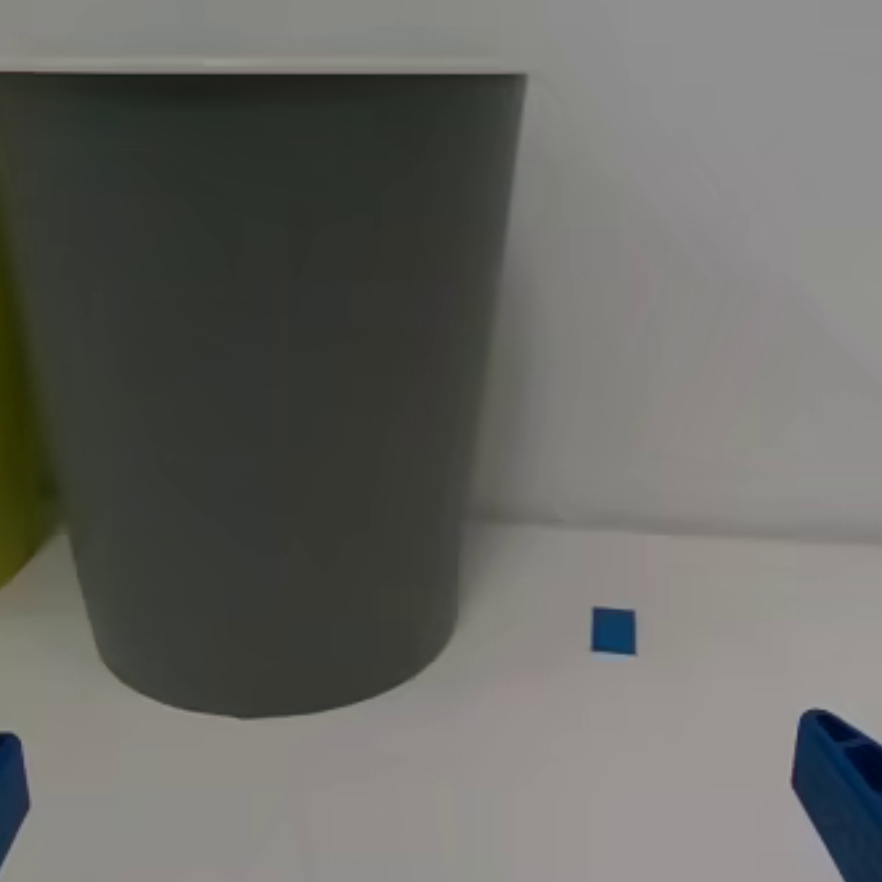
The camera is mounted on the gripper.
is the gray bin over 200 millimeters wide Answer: No.
